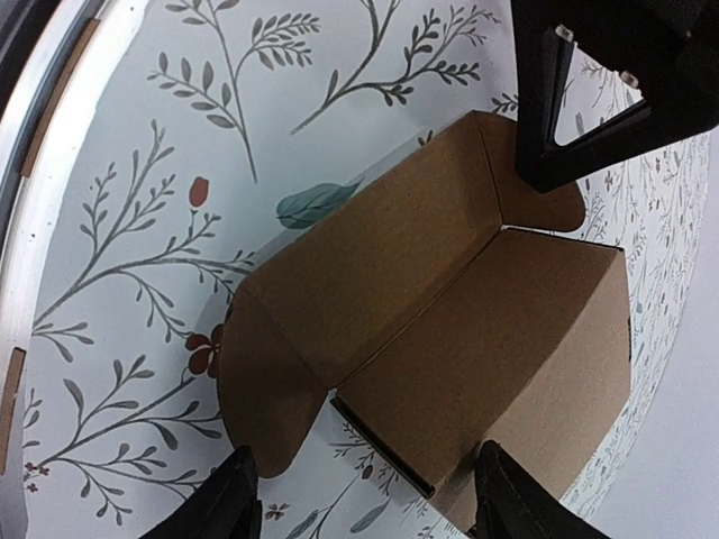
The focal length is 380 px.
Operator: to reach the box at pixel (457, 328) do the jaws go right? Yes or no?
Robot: Yes.
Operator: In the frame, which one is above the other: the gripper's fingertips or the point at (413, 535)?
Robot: The gripper's fingertips.
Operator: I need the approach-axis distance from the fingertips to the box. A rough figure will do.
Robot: 0.04 m.
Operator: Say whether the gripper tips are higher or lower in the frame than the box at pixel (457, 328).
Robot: Lower.
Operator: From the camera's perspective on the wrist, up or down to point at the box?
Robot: Up.
